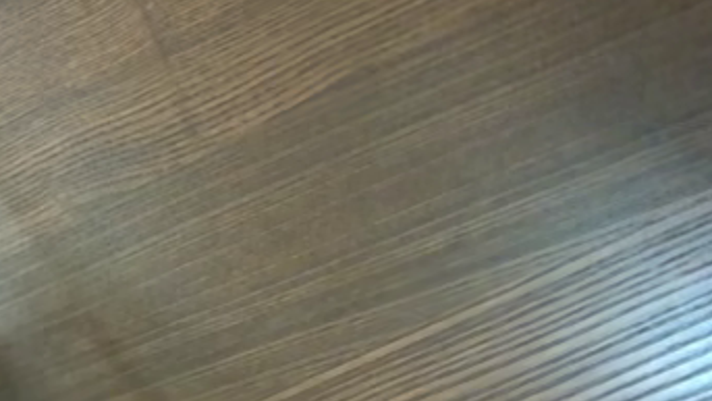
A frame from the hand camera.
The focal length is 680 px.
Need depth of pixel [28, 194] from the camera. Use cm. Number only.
29.8
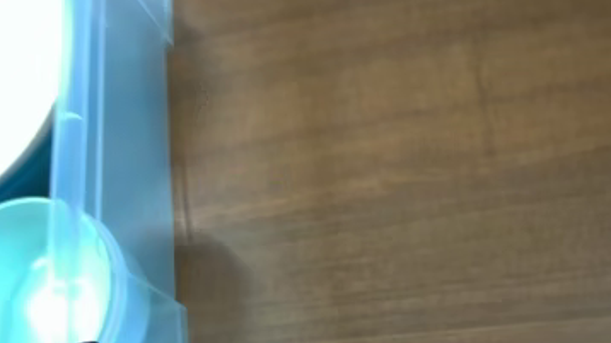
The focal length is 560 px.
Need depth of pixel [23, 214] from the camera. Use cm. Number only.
33.5
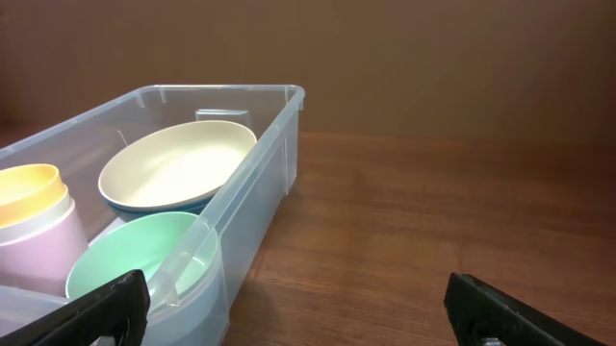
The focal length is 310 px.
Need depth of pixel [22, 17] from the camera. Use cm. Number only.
67.4
